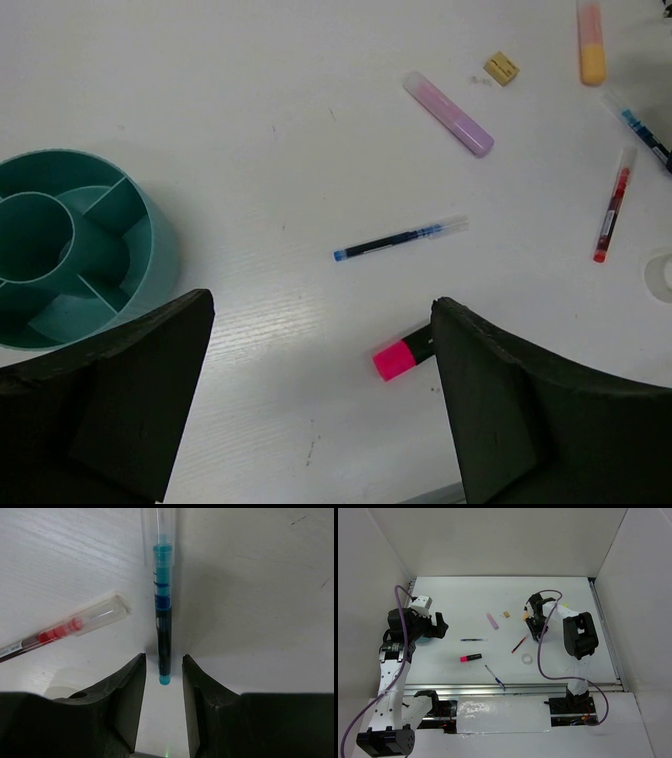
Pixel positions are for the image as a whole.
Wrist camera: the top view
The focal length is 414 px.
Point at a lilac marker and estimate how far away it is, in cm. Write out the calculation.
Position in the image: (449, 115)
Edges: (406, 75), (489, 151)
Span in the image = √((489 - 406)² + (151 - 75)²) = 113 px
Physical span ≈ 12.4 cm
Distance = focal length × physical span / span in the image = 414 × 12.4 / 113 = 45.4 cm
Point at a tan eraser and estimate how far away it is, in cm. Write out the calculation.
Position in the image: (501, 68)
Edges: (490, 57), (511, 79)
Span in the image = √((511 - 490)² + (79 - 57)²) = 30 px
Physical span ≈ 3.4 cm
Distance = focal length × physical span / span in the image = 414 × 3.4 / 30 = 46.9 cm
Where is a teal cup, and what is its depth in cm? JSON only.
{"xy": [159, 247], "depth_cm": 31.0}
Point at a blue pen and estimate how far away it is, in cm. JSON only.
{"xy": [399, 239], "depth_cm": 41.1}
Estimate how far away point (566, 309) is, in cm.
41.5
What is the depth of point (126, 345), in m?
0.092
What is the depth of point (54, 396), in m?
0.068
